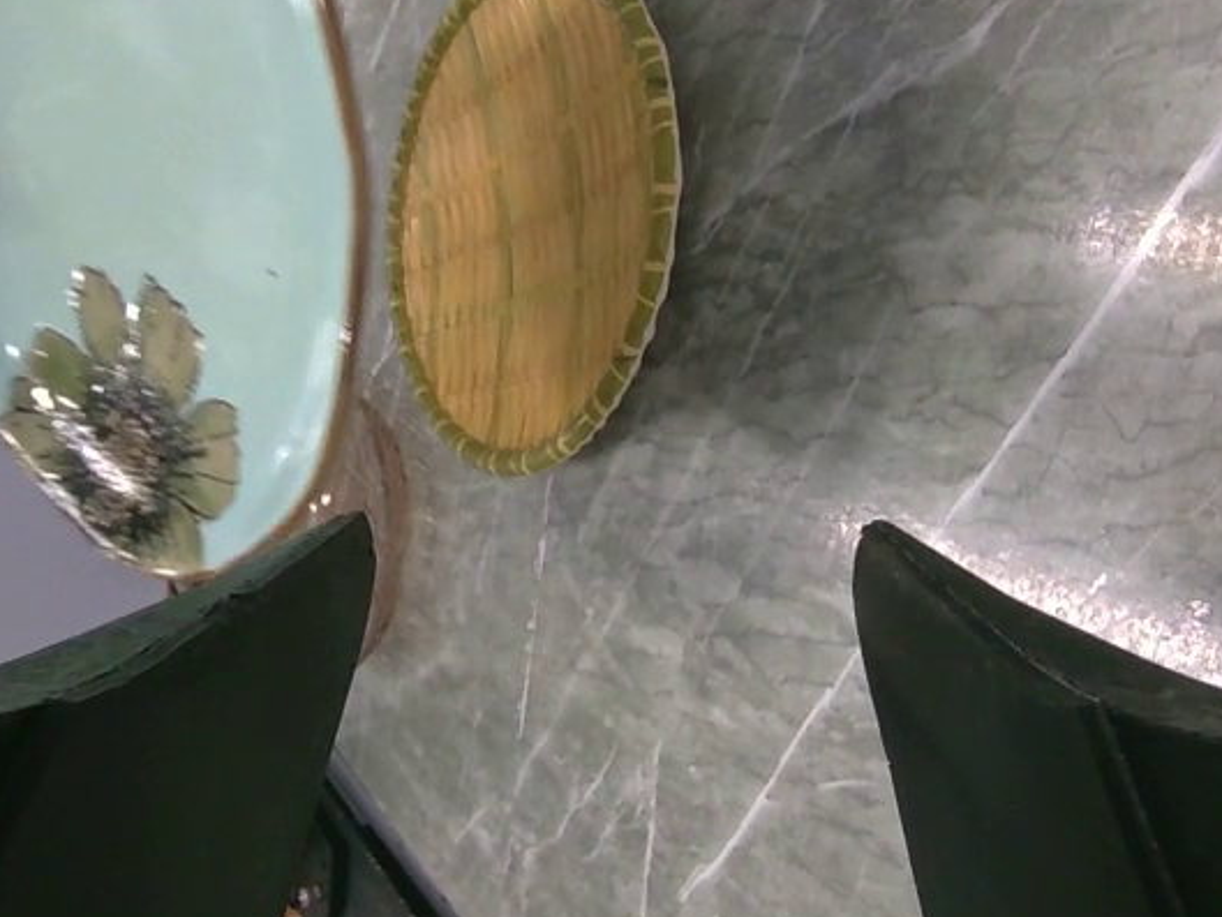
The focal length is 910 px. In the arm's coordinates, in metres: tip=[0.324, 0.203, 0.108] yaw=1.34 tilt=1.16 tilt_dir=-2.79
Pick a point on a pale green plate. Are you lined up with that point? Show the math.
Pale green plate: at (125, 51)
Where the gripper would land, going straight down: (948, 507)
Gap right in the image ~ -0.108 m
Gap up in the image ~ 0.102 m
Image right, in the arm's axes = (cos(yaw), sin(yaw)) = (cos(1.34), sin(1.34)) = (0.229, 0.973)
Image up, in the arm's axes = (-sin(yaw), cos(yaw)) = (-0.973, 0.229)
Move = gap right * image right + gap up * image up = -0.108 * (0.229, 0.973) + 0.102 * (-0.973, 0.229) = (-0.124, -0.082) m
Target = tip + move = (0.324, 0.203) + (-0.124, -0.082) = (0.200, 0.121) m
Distance to move = sqrt((-0.124)**2 + (-0.082)**2) = 0.149 m
Lined up (within 0.02 m)? 0.149 >= 0.02, so no
